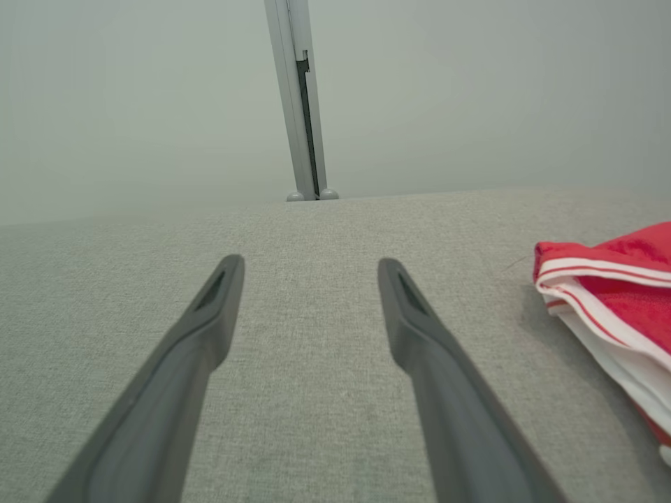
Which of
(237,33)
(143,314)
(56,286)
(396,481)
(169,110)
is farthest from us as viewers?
(169,110)

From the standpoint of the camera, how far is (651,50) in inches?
20.58

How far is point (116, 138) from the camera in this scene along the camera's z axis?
67.1cm

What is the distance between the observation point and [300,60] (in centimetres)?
58.8

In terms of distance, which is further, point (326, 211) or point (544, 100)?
point (544, 100)

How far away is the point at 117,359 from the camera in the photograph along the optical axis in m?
0.22

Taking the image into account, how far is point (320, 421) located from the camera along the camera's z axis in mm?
180

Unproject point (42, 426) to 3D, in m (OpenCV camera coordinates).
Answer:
(-0.172, 0.103, 0.185)

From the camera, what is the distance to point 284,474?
0.16 m

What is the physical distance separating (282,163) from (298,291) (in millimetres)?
473

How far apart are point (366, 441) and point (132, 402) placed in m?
0.14

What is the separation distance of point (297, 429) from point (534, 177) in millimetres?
658

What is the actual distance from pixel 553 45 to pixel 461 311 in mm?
534

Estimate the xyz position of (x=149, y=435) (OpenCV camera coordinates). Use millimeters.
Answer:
(-32, 31, 56)

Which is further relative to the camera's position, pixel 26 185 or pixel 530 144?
pixel 26 185

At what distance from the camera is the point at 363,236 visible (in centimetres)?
32.7

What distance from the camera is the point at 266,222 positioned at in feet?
1.23

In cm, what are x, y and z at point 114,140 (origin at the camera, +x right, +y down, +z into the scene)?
(-45.7, -23.0, 67.4)

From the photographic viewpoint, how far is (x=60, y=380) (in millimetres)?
211

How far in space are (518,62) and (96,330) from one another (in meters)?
0.67

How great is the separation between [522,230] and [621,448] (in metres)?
0.19

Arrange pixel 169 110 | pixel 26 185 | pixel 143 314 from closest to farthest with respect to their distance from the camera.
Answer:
pixel 143 314 < pixel 169 110 < pixel 26 185

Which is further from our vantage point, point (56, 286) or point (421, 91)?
point (421, 91)
